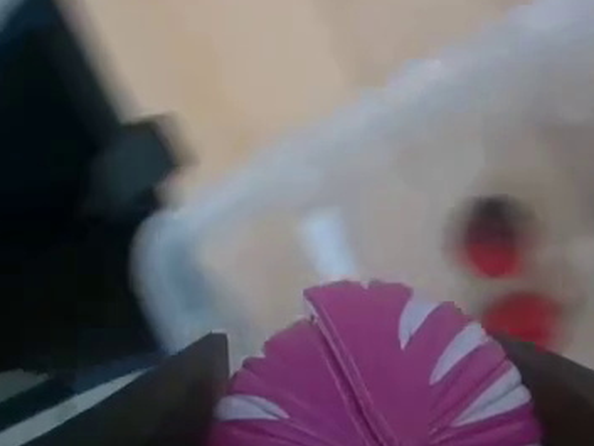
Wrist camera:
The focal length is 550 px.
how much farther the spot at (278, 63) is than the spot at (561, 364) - 111mm.
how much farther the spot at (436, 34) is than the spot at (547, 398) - 86mm.
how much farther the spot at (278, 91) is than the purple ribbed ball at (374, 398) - 125mm.
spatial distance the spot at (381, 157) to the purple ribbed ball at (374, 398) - 121mm.
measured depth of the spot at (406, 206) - 187mm.
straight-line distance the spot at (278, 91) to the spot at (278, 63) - 10mm.
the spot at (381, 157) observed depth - 187mm.
